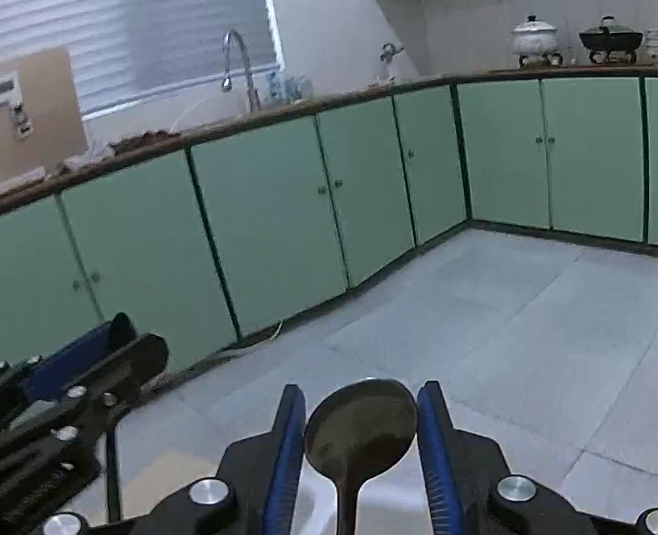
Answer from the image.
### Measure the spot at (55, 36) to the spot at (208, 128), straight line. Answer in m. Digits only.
0.83

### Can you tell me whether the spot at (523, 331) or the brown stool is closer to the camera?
Not in the image.

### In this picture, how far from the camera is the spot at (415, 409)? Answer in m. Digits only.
0.12

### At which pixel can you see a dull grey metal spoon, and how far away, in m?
(352, 463), 0.11 m

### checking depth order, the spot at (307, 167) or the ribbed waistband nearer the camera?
Not in this picture.

